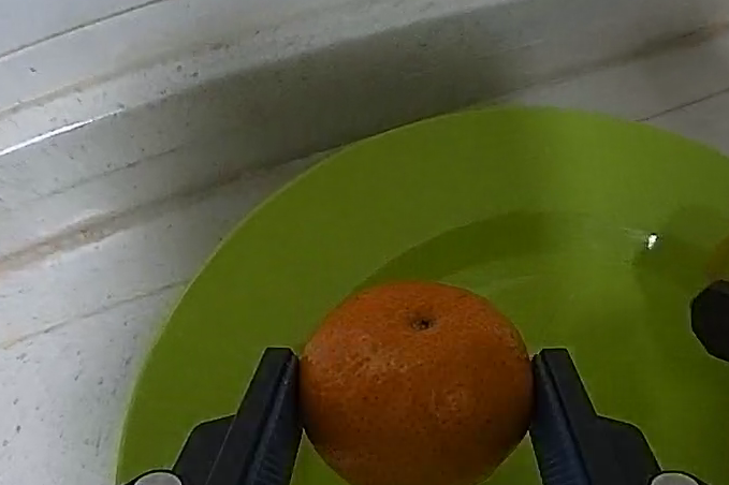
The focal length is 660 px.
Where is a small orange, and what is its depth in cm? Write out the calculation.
Position in the image: (412, 377)
Endpoints: (300, 392), (531, 392)
Apparent size = 531 - 300 = 231 px
Actual size ~ 3.9 cm
Depth = focal length * actual size / apparent size = 660 * 3.9 / 231 = 11.1 cm
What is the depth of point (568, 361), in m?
0.110
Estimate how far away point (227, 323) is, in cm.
15.6
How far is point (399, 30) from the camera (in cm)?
18.8
